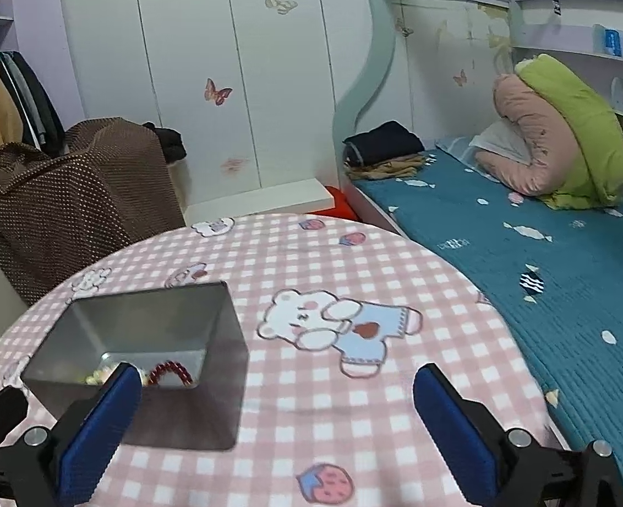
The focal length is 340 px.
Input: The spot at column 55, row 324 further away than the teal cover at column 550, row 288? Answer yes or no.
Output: no
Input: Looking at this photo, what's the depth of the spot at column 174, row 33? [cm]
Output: 116.5 cm
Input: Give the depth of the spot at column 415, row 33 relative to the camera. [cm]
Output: 135.1 cm
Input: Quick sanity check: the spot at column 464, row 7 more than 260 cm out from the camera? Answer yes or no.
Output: no
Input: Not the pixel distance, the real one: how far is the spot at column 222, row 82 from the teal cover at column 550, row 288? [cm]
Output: 142.6 cm
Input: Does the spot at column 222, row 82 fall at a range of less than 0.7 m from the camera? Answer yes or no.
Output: no
